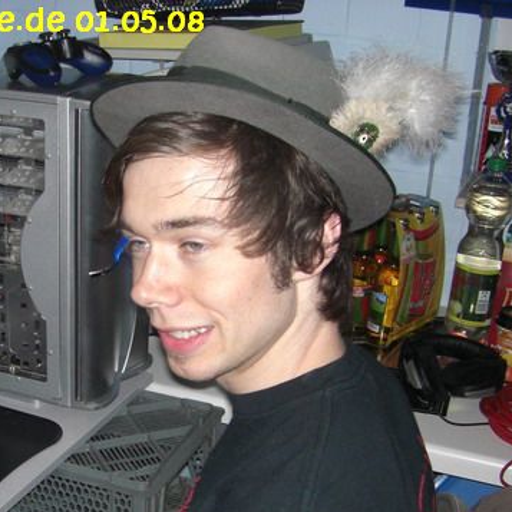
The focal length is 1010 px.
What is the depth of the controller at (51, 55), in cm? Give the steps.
Edges: (6, 70), (106, 50)
Physical size ≈ 14.6 cm
Apparent size = √((106 - 6)² + (70 - 50)²) = 102 px
Distance = focal length × physical size / apparent size = 1010 × 14.6 / 102 = 144.6 cm
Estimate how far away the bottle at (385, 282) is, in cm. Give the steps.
Edges: (388, 217), (381, 345)
Physical size ≈ 22.8 cm
Apparent size = √((388 - 381)² + (345 - 217)²) = 128 px
Distance = focal length × physical size / apparent size = 1010 × 22.8 / 128 = 179.9 cm
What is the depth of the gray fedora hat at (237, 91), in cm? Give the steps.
Edges: (97, 97), (393, 201)
Physical size ≈ 28.9 cm
Apparent size = √((393 - 97)² + (201 - 97)²) = 314 px
Distance = focal length × physical size / apparent size = 1010 × 28.9 / 314 = 93.0 cm
